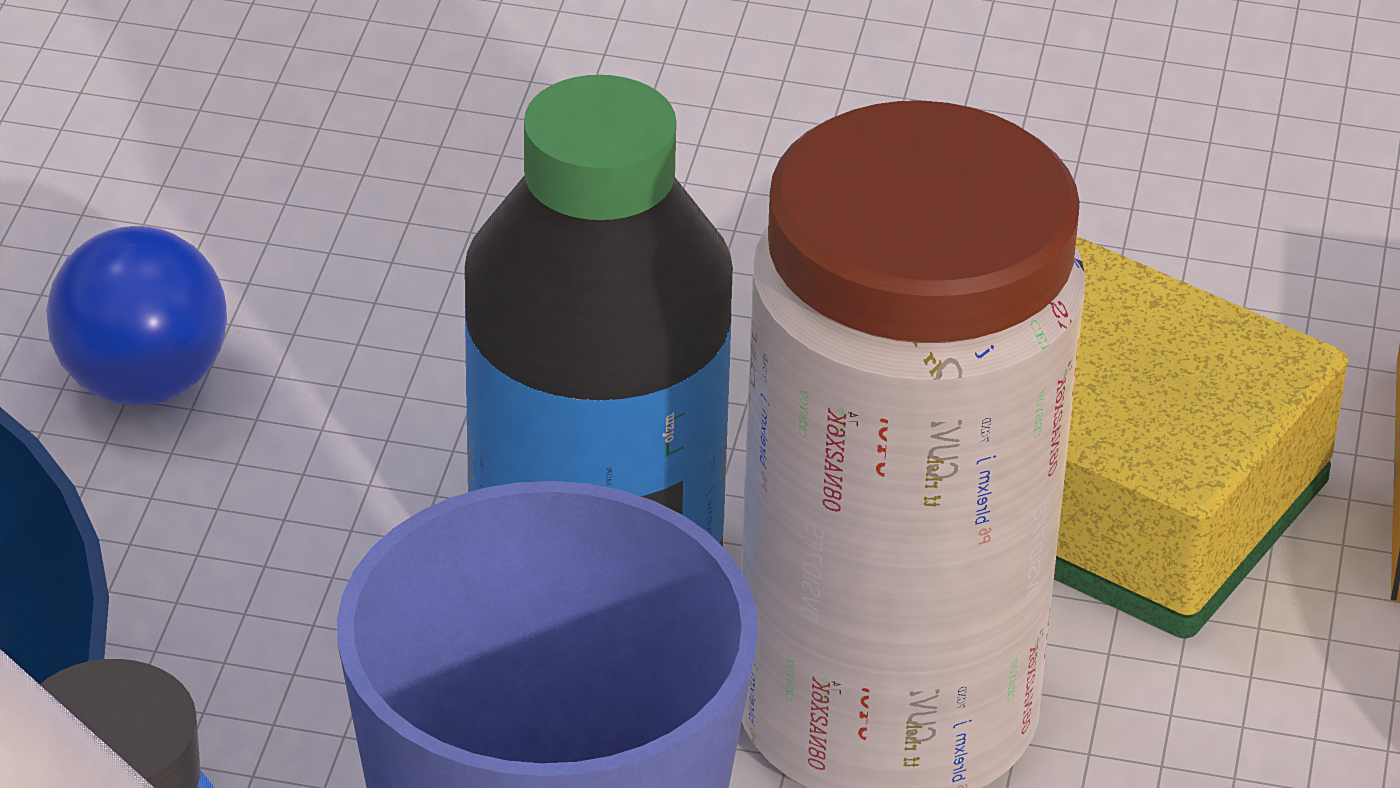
Q1. What's the distance to the jar near column 907, row 444 from the camera position? No need to be exact.
A1. 80 centimetres

Q2. The ball near column 136, row 315 is how far from the jar near column 907, row 444? No need to be exact.
A2. 21 centimetres

Q3. Which has more distance from the camera: the ball near column 136, row 315 or the point at column 670, row 564?
A3. the ball near column 136, row 315

Q4. Say the depth of the bottle near column 600, row 311. No need to be exact.
A4. 85 centimetres

Q5. Camera distance of the point at column 927, row 763? No need to be exact.
A5. 86 centimetres

Q6. Work out how far the point at column 890, row 572 is from the camera's viewpoint. No need to be exact.
A6. 82 centimetres

Q7. Farther one, the point at column 318, row 400 or the point at column 748, row 427?
A7. the point at column 318, row 400

Q8. Taking depth into account, what's the distance between the bottle near column 600, row 311 and the point at column 318, row 400? No need to be exact.
A8. 14 centimetres

